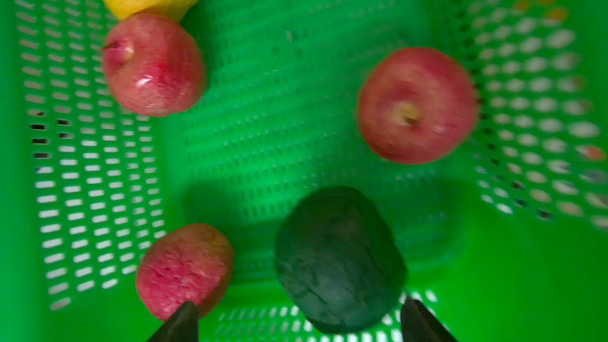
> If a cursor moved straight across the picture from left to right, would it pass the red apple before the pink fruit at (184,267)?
no
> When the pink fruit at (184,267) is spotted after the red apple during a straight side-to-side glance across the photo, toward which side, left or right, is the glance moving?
left
